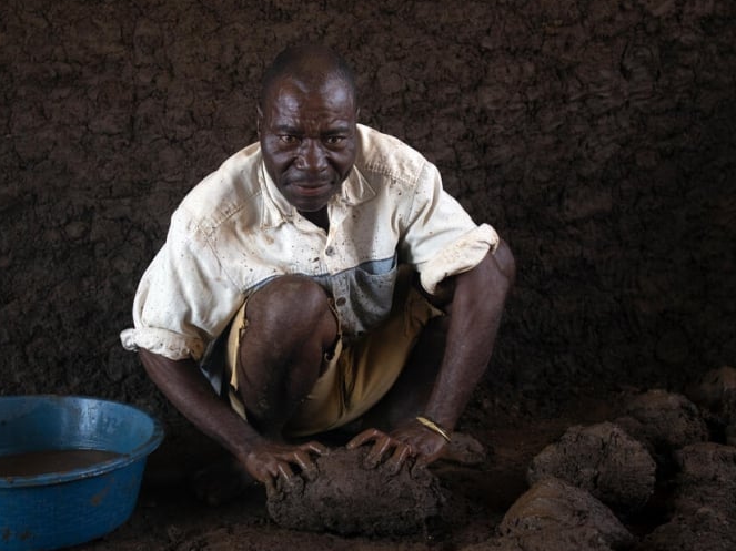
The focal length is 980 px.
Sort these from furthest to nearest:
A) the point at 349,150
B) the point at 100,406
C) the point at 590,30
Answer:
the point at 590,30 → the point at 100,406 → the point at 349,150

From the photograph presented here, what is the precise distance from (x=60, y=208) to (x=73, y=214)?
4 centimetres

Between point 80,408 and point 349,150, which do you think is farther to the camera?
point 80,408

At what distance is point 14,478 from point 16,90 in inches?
48.0

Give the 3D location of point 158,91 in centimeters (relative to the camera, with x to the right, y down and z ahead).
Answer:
(-61, -54, 283)

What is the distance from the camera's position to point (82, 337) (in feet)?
9.44

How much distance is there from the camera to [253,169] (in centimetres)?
231

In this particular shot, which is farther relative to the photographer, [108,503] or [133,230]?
[133,230]

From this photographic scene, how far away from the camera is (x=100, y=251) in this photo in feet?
9.36

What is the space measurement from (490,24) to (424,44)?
0.21 metres

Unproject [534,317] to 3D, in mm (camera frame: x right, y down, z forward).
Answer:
(525, 133, 3138)

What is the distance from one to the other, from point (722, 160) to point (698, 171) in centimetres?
8

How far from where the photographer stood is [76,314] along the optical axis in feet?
9.37

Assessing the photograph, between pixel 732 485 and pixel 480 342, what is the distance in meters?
0.63

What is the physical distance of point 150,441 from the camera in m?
2.25

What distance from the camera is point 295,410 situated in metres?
2.43

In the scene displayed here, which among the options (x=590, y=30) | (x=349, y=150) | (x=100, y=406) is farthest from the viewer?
(x=590, y=30)

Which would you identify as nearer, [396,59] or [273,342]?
[273,342]

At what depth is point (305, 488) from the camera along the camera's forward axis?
2.08 meters

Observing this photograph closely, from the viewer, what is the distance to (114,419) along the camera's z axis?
2.52 m

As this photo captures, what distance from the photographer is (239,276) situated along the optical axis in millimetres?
2272

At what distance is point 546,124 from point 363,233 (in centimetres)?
96

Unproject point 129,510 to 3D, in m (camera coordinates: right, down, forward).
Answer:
(-0.56, 0.55, 2.26)
